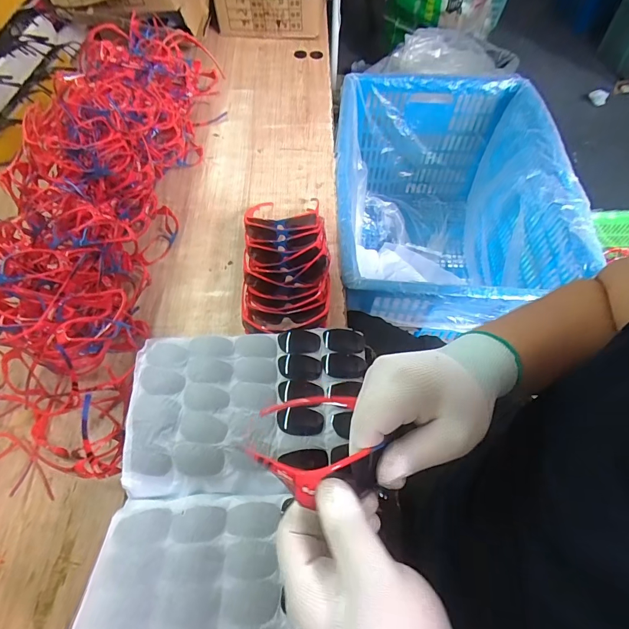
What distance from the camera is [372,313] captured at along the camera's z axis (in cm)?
73.9

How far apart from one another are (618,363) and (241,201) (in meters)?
0.67

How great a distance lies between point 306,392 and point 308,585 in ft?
0.88

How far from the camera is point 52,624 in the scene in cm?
42.8

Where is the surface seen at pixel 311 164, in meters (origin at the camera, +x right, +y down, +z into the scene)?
(-0.007, -0.328, 0.828)

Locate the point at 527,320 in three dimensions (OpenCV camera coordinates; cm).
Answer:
(19.1, 0.6, 34.1)

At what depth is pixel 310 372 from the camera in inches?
20.21

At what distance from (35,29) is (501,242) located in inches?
45.07

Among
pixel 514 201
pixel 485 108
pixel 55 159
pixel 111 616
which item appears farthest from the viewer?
pixel 485 108

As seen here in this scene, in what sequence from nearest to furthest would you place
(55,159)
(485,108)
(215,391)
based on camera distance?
(215,391) → (55,159) → (485,108)

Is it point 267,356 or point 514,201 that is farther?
point 514,201

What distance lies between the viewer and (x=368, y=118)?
1.09 meters

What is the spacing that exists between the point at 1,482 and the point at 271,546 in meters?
0.39

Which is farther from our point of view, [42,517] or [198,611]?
[42,517]

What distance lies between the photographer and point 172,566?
368 millimetres

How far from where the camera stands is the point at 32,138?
55.5 cm

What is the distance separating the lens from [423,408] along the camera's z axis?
0.820 ft

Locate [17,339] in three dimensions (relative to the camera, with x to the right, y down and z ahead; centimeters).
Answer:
(-36.6, 3.1, 46.7)

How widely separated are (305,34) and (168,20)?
0.36m

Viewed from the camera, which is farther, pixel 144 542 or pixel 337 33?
pixel 337 33

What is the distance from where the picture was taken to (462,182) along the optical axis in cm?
127.8

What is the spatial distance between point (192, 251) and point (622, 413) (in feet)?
2.13

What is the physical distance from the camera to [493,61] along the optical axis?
6.755 feet
